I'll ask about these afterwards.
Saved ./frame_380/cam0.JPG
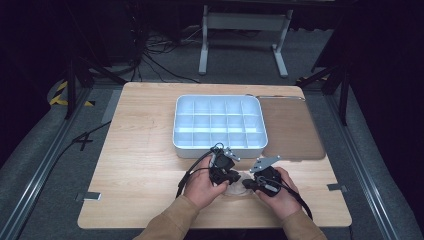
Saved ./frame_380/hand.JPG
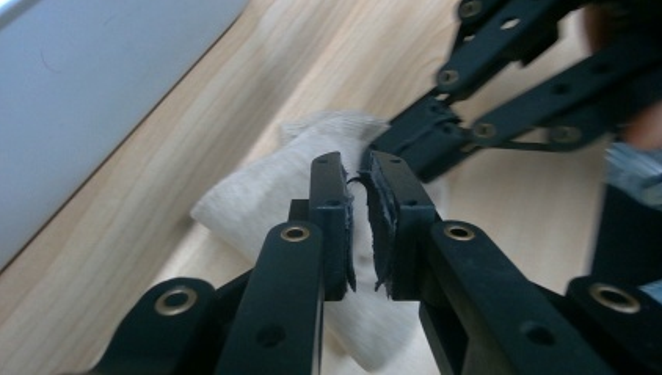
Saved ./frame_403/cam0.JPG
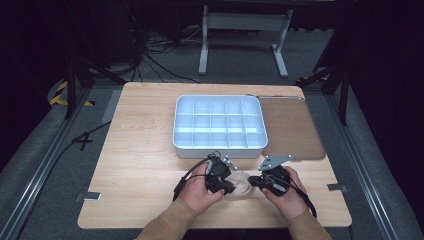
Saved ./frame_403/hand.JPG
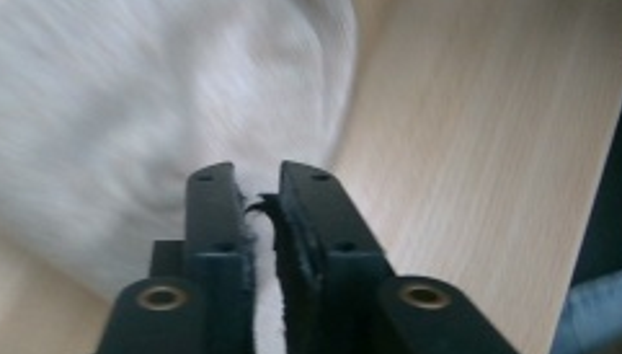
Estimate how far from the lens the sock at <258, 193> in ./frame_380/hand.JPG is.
0.122 meters
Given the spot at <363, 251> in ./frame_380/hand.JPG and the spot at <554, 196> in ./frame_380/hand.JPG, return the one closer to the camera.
the spot at <363, 251> in ./frame_380/hand.JPG
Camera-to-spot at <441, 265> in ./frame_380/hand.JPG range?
0.068 meters
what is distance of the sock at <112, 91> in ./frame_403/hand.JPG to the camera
0.116 meters
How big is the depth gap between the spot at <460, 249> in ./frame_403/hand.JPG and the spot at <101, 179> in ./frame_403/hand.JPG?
0.062 meters
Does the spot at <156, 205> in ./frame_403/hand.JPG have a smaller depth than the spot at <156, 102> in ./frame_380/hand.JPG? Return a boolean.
true
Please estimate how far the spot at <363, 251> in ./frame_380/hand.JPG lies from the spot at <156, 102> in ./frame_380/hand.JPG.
0.107 meters
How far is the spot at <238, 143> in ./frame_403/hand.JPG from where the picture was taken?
0.132 meters
